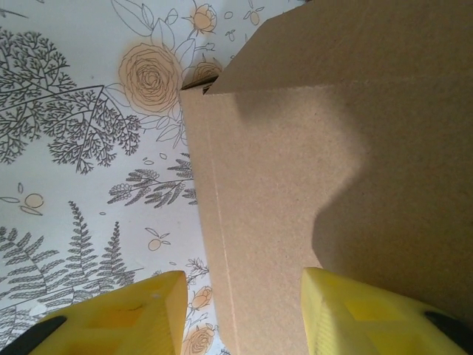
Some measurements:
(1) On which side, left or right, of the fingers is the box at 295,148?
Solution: right
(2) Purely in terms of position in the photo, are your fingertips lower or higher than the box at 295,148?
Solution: lower
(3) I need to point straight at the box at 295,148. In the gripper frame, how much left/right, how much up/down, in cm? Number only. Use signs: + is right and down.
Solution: [1.8, -3.7]
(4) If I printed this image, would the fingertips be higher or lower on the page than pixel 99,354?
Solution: higher
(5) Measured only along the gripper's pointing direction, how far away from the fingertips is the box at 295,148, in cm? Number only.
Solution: 2.6
